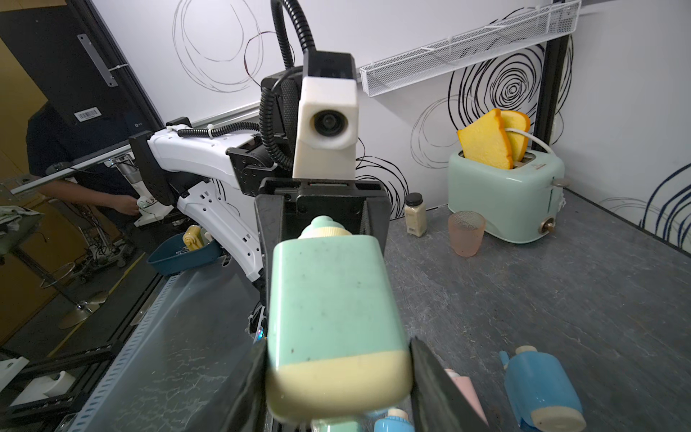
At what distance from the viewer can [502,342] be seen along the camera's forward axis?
0.40 meters

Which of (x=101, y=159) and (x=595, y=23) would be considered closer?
(x=595, y=23)

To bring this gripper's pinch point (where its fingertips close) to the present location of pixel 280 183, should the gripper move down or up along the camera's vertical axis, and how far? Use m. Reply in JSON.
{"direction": "up", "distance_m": 0.073}

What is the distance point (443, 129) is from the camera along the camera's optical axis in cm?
69.2

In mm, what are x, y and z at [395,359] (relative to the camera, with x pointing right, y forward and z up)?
(20, 84, -47)

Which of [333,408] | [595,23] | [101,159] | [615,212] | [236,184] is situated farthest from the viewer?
[101,159]

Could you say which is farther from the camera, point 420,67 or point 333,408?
point 420,67

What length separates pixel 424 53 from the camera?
550 mm

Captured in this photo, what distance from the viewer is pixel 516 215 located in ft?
1.64

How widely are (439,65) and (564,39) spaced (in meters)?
0.31

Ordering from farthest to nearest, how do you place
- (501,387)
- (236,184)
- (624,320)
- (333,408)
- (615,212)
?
(615,212) > (624,320) > (501,387) > (236,184) > (333,408)

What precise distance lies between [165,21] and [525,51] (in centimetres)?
85.7

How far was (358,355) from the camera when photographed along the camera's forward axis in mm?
83

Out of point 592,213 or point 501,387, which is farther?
point 592,213

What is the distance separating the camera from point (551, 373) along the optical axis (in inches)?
11.27

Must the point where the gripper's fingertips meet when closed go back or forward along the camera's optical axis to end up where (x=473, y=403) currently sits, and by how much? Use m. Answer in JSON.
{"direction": "forward", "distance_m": 0.193}

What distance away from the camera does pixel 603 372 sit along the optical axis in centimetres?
33.8

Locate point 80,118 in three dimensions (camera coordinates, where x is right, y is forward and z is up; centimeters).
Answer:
(-67.9, 63.4, 23.6)

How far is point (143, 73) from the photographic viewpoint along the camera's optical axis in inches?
22.62

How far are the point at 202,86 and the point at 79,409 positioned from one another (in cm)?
71.3

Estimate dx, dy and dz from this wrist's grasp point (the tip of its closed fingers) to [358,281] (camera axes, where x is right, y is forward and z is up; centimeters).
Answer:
(0.8, 0.5, 2.5)

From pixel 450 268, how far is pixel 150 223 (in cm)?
136.6

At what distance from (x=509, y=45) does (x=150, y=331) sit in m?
1.10

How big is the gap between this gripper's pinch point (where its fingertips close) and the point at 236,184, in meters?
0.27

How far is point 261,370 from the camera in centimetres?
8.0

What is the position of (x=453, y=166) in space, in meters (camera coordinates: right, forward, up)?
(0.289, 0.608, 0.115)

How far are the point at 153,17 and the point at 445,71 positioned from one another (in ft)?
2.14
